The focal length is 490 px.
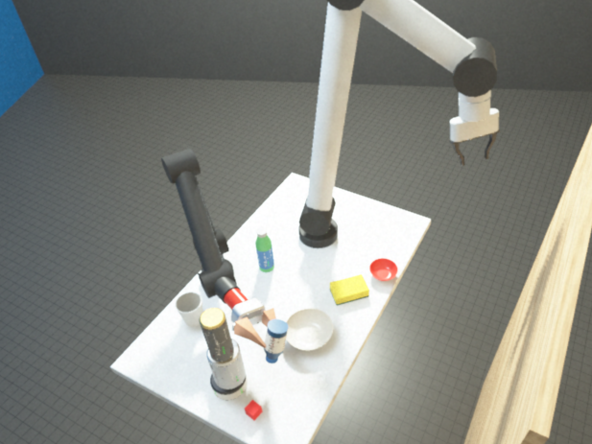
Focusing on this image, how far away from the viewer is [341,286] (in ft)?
4.50

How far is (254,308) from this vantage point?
117.1cm

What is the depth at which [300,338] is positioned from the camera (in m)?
1.29

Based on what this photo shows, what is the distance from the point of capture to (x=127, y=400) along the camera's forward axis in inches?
82.27

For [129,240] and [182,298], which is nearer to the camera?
[182,298]

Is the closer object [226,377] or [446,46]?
[446,46]

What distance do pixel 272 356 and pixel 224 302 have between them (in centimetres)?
19.7

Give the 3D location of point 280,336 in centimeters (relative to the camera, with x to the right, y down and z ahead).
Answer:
(-3.3, 24.9, 108.3)

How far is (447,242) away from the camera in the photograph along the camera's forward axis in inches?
102.94

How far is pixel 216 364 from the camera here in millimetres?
1096

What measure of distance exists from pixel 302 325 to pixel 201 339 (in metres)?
0.27

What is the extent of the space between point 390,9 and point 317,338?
31.74 inches

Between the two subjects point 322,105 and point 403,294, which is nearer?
point 322,105

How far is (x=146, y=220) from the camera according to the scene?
9.433 feet

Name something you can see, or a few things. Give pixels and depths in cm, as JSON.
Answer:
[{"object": "block", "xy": [253, 409], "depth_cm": 113.6}, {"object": "sponge", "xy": [349, 290], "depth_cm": 136.0}, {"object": "can", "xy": [228, 369], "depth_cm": 110.8}]

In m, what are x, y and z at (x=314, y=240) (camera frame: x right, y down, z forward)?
(0.056, 0.056, 1.501)

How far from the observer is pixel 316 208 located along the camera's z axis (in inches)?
56.62

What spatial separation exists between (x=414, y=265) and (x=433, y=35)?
163.7cm
